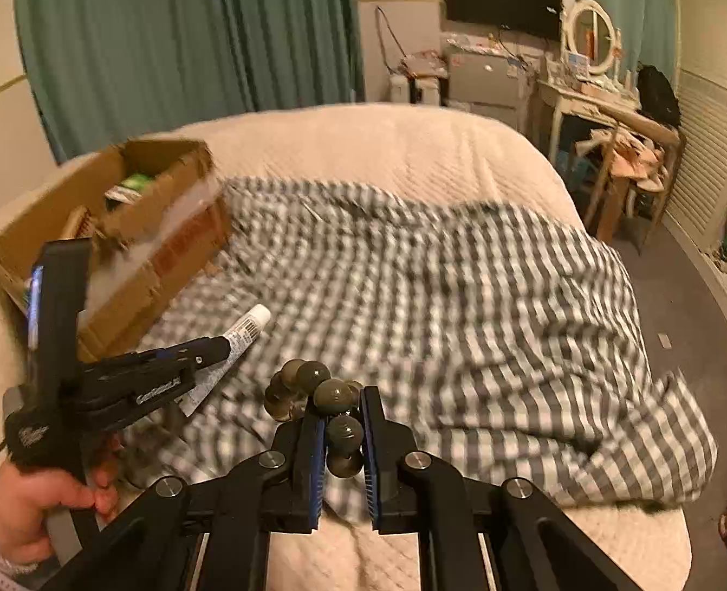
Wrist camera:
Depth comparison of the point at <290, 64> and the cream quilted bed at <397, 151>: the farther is the point at <290, 64>.
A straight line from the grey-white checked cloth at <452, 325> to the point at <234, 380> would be 21 cm long.
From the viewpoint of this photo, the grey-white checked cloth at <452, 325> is 32 cm away.
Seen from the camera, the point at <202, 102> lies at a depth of 166 cm.
